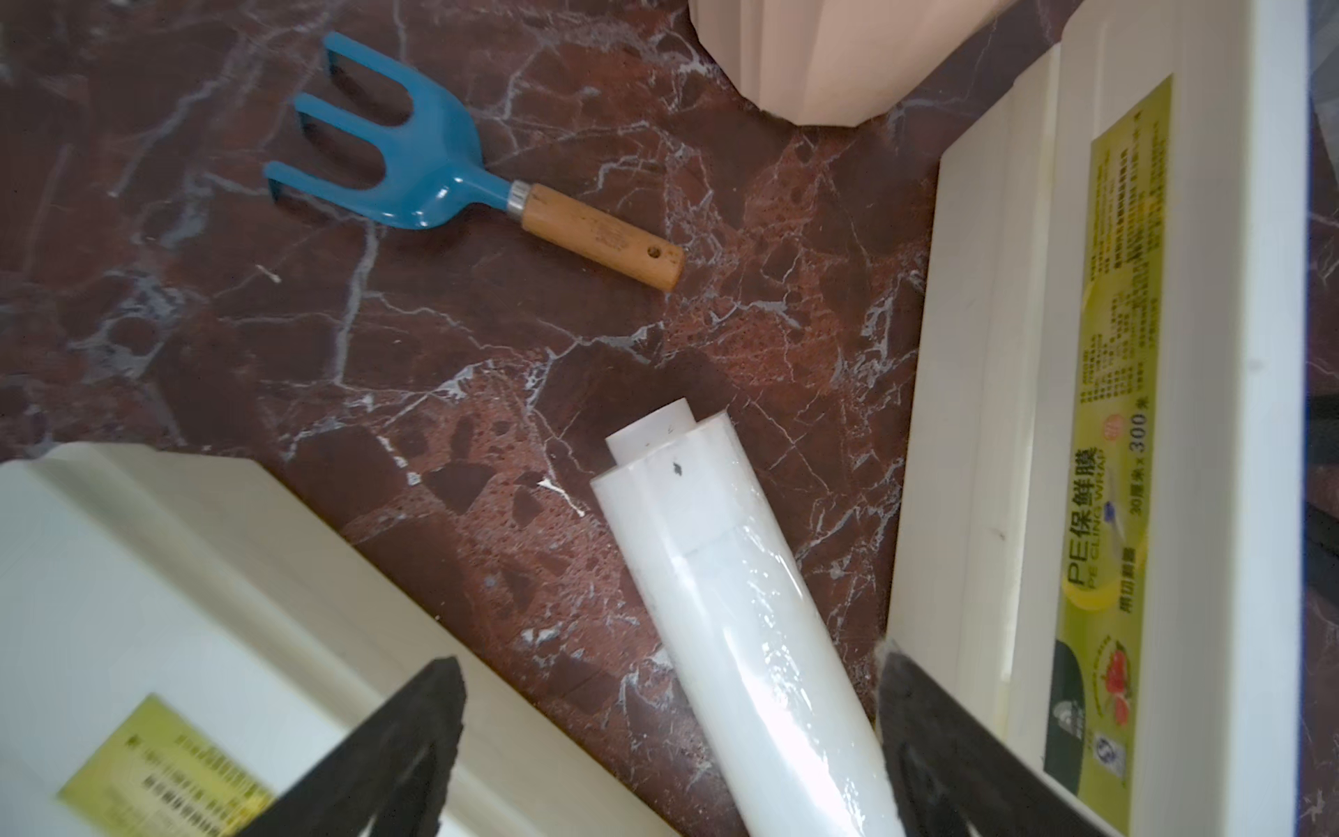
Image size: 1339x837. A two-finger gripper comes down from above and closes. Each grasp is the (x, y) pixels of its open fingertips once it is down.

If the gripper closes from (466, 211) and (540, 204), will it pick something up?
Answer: No

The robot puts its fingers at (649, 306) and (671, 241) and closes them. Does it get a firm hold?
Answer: No

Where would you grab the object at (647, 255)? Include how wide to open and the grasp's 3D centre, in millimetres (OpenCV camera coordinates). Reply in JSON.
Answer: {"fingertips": [[490, 241], [516, 174]], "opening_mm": 36, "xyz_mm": [-82, -99, 237]}

